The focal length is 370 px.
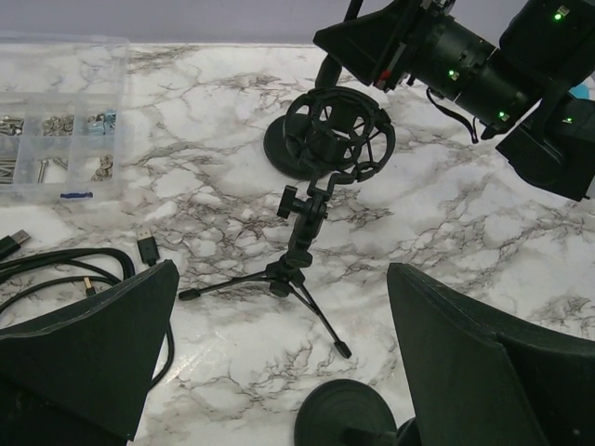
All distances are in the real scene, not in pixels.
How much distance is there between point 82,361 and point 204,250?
35.8 centimetres

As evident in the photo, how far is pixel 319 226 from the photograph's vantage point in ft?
0.927

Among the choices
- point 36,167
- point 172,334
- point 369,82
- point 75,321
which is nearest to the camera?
point 75,321

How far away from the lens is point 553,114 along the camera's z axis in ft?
0.982

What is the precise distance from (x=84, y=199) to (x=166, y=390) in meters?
0.246

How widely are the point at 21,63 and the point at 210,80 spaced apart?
253mm

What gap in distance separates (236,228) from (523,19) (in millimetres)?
346

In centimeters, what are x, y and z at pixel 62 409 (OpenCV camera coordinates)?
(-5.0, 3.9, 7.7)

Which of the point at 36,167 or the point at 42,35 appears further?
the point at 42,35

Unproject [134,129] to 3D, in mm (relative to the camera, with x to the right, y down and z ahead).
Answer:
(-223, -132, 487)

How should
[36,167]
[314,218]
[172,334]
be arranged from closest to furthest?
[314,218] → [172,334] → [36,167]

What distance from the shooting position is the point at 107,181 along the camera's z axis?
16.74 inches

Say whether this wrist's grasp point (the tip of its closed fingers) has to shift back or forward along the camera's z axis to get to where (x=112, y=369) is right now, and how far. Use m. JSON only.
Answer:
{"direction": "back", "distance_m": 0.052}

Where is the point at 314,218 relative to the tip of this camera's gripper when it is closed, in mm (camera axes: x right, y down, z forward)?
(17, -25, 126)

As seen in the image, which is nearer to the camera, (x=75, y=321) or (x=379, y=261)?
(x=75, y=321)

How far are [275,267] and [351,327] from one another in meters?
0.128

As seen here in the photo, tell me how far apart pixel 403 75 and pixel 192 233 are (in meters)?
0.290

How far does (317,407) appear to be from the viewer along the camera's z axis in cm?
37.6

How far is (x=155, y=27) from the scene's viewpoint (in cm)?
54.9

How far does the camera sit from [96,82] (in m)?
0.507

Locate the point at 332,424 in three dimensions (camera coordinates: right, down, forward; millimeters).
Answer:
(33, 201, 368)

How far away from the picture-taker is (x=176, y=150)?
0.485 m

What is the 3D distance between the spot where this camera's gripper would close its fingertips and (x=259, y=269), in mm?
294

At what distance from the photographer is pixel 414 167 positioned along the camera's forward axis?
55.2 centimetres

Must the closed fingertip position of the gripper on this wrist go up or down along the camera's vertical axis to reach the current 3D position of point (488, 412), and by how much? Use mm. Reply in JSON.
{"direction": "down", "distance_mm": 18}

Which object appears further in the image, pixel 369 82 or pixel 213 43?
pixel 213 43

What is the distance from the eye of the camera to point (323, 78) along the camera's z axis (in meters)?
0.413
